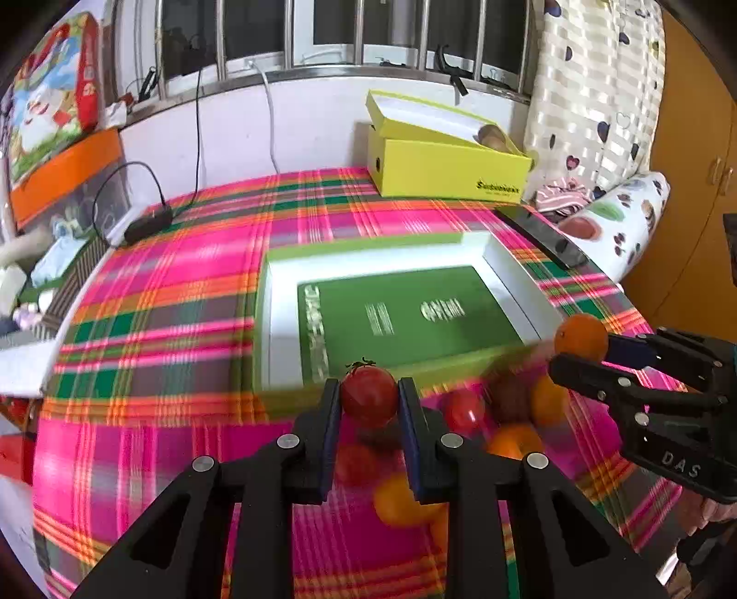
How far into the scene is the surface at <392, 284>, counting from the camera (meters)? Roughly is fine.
Close to 0.27 meters.
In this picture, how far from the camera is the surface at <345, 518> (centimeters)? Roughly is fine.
Close to 14 centimeters.
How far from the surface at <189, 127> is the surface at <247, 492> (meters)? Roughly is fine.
Straight line: 0.66 meters.
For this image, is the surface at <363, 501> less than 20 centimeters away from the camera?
yes
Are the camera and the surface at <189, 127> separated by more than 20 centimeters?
yes
